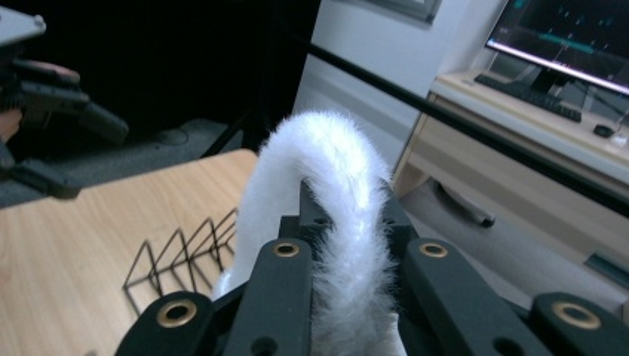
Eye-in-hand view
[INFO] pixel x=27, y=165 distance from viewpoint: 236 millimeters
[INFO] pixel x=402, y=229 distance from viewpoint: 83 millimeters
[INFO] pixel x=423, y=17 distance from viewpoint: 1239 millimeters
